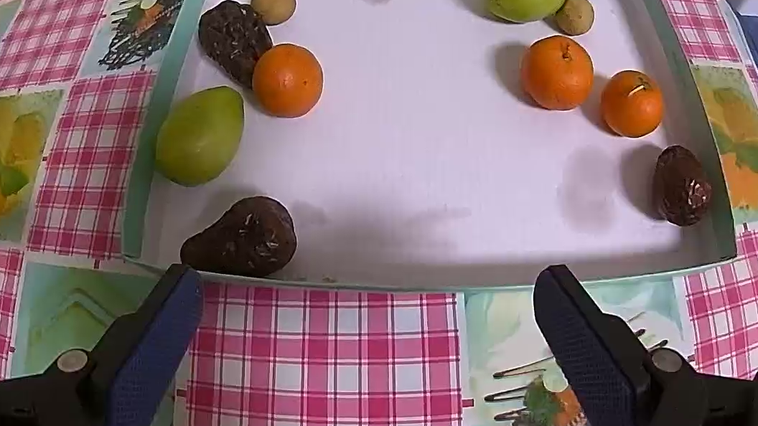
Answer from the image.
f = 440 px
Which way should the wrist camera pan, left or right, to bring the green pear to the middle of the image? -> left
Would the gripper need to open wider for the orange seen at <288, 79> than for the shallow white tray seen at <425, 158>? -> no
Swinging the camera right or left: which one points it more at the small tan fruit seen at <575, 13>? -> right
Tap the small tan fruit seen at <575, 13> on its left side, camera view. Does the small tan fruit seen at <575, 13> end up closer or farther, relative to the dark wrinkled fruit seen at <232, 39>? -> farther
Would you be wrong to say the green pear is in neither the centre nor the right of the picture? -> no
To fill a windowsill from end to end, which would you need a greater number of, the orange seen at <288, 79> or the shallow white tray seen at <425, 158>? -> the orange
